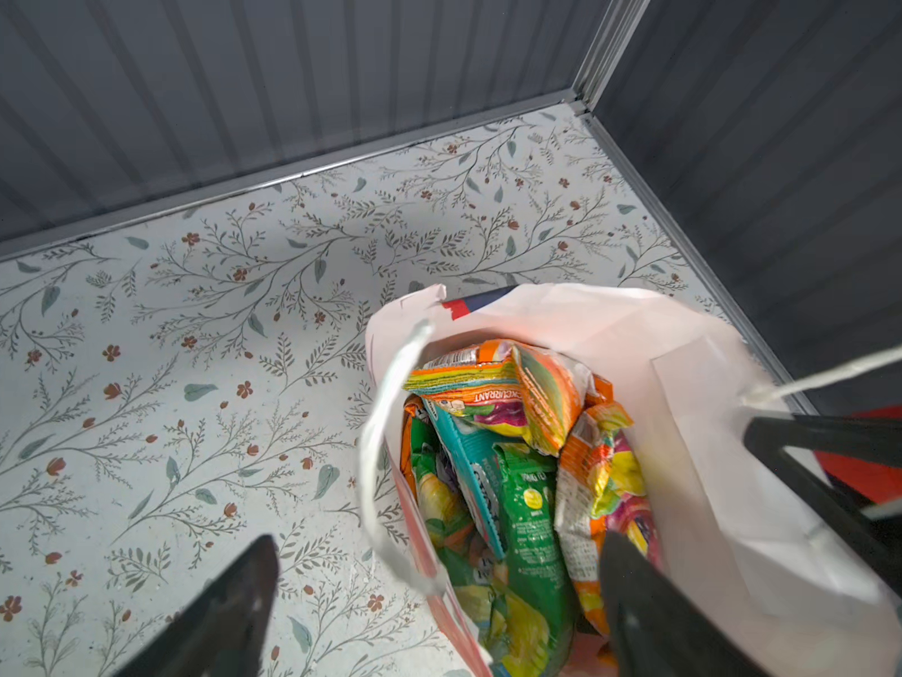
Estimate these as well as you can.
Operator: Once the picture is rotated 180 degrees, which would have the larger top-origin y pixel value, the green packet near (533, 621) or the multicolour packet near (604, 504)?
Robot: the multicolour packet
Operator: After mirroring the image left-to-right, on which side of the gripper, left or right, would the green packet near (533, 621) sit?
Robot: left
